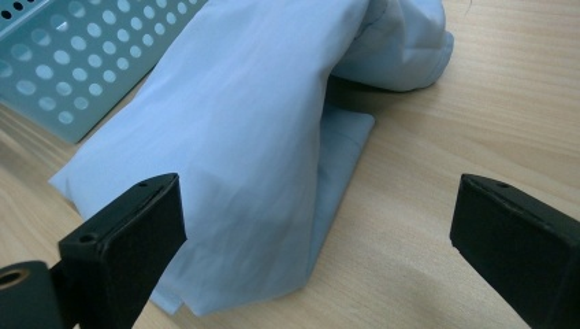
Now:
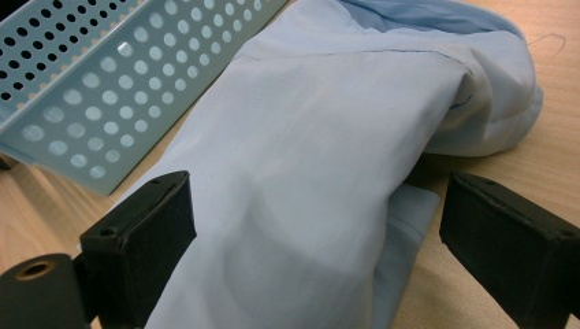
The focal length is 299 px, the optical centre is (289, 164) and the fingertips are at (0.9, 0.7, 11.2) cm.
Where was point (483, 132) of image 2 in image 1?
[402, 56]
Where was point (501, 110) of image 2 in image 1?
[415, 39]
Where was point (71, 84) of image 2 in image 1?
[41, 24]
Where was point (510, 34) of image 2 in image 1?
out of view
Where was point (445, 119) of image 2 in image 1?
[360, 34]
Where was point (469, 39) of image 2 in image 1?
out of view
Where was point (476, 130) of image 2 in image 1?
[395, 53]
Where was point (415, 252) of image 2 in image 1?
[355, 161]
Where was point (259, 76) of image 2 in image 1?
[224, 13]
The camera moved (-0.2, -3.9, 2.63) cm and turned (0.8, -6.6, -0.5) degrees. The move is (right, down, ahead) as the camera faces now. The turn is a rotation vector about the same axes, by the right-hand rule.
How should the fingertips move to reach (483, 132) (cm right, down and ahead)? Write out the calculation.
In image 1: (402, 56)
Lens distortion: small
Corrected for the turn = (402, 56) rotated by (-0.8, 6.6, 0.5) degrees = (444, 56)
Disparity in y = 56 - 132 = -76 px
Pixels from centre = 56 - 164 = -108 px
Depth = (focal length * move down - pixels from centre * move ahead) / disparity = (299 * (-3.9) - (-108) * 2.63) / (-76) = (-1166.1 - (-284.04)) / (-76) = -882.06 / (-76) = 11.6 cm
Right of the camera = (x - centre x) * depth / focal length = (483 - 289) * 11.6 / 299 = 7.5 cm
Down from the camera = (y - centre y) * depth / focal length = (132 - 164) * 11.6 / 299 = -1.2 cm
From the fingertips = (right, down, depth) - fingertips = (7.5, -1.2, 11.6) - (0.9, 0.7, 11.2) = (6.6, -1.9, 0.4) cm
Between the fingers? no
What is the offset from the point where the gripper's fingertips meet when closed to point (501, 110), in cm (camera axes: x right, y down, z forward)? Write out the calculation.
In image 1: (415, 39)
Lens distortion: small
Corrected for the turn = (415, 39) rotated by (-0.8, 6.6, 0.5) degrees = (458, 38)
Disparity in y = 38 - 110 = -72 px
Pixels from centre = 38 - 164 = -126 px
Depth = (focal length * move down - pixels from centre * move ahead) / disparity = (299 * (-3.9) - (-126) * 2.63) / (-72) = (-1166.1 - (-331.38)) / (-72) = -834.72 / (-72) = 11.6 cm
Right of the camera = (x - centre x) * depth / focal length = (501 - 289) * 11.6 / 299 = 8.2 cm
Down from the camera = (y - centre y) * depth / focal length = (110 - 164) * 11.6 / 299 = -2.1 cm
From the fingertips = (right, down, depth) - fingertips = (8.2, -2.1, 11.6) - (0.9, 0.7, 11.2) = (7.3, -2.8, 0.4) cm
Between the fingers? no
